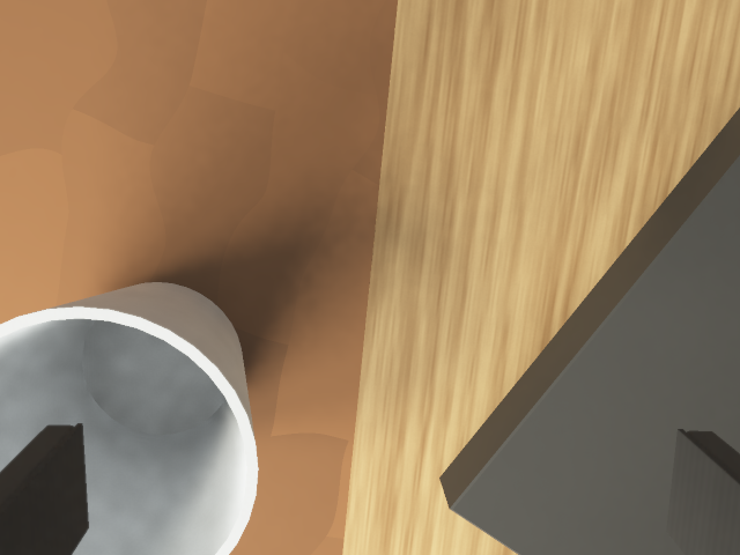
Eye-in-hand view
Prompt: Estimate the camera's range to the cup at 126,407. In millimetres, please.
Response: 273 mm

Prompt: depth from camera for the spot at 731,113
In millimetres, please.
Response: 267 mm

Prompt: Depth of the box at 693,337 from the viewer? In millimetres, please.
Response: 257 mm

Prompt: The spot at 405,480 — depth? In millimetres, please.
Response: 290 mm

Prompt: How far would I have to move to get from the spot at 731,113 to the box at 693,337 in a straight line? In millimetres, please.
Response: 83 mm

